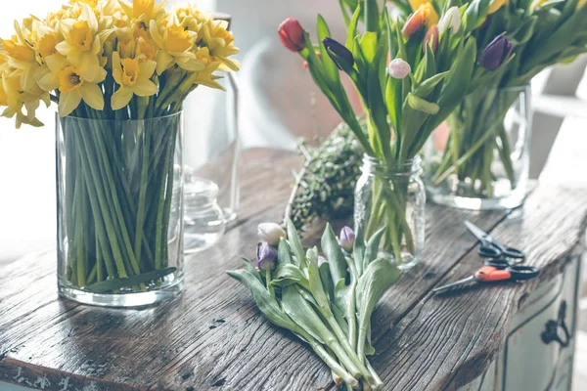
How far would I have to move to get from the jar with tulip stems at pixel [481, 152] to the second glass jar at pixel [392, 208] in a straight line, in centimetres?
31
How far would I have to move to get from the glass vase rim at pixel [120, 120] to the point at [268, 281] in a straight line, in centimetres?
28
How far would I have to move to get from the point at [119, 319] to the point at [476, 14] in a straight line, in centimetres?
61
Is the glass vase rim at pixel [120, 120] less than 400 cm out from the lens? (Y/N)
Y
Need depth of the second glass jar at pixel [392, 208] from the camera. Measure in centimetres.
173
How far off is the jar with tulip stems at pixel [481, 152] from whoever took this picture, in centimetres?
197
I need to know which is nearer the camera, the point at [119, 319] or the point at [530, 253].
point at [119, 319]
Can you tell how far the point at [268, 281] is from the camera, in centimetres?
158
